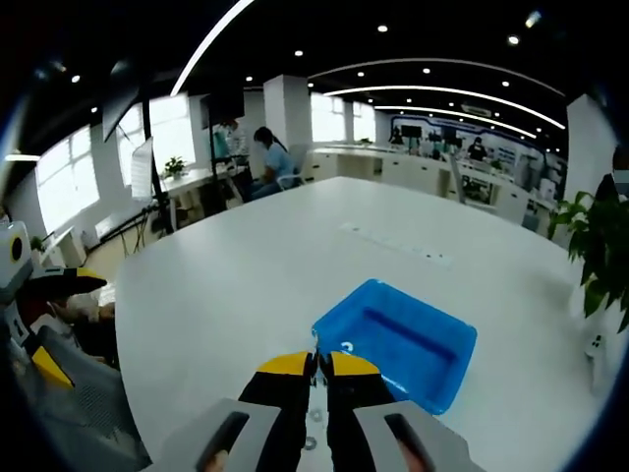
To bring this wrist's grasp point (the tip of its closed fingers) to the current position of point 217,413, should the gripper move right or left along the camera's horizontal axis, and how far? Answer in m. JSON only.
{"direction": "left", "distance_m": 0.036}

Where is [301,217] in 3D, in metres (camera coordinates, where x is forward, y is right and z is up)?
(0.621, -0.048, 0.097)

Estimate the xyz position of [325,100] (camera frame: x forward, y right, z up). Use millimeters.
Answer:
(4238, 217, 3741)

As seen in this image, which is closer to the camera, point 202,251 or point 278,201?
point 202,251

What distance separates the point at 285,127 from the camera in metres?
3.147

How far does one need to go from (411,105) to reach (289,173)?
192.49 inches

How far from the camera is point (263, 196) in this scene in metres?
1.986

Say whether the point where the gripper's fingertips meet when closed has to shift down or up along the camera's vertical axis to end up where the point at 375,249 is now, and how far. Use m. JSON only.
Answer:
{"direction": "up", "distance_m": 0.064}

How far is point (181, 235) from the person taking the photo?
1.891 ft

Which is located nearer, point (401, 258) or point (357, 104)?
point (401, 258)

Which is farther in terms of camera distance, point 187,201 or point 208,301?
point 187,201

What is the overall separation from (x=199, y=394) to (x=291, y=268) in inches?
11.03

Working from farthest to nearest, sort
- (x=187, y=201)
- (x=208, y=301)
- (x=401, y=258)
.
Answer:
(x=187, y=201)
(x=401, y=258)
(x=208, y=301)

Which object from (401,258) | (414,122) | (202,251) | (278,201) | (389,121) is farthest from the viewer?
(389,121)

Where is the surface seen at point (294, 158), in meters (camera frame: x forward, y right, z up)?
(2.018, -0.238, 0.953)

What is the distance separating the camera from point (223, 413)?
0.045m

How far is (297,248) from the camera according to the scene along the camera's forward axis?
470mm

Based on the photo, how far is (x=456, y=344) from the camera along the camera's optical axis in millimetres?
203

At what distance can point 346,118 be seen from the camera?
16.003 feet

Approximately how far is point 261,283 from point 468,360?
13.36 inches

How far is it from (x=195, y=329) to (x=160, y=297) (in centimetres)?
14.3

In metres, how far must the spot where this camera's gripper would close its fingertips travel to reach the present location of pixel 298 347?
0.143

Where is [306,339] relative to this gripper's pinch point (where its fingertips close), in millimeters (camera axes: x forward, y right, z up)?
(135, -19, -58)

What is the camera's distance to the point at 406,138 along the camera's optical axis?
162.84 inches

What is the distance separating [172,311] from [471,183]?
4791mm

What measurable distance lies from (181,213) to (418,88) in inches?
191.23

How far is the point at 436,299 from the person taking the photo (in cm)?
30.4
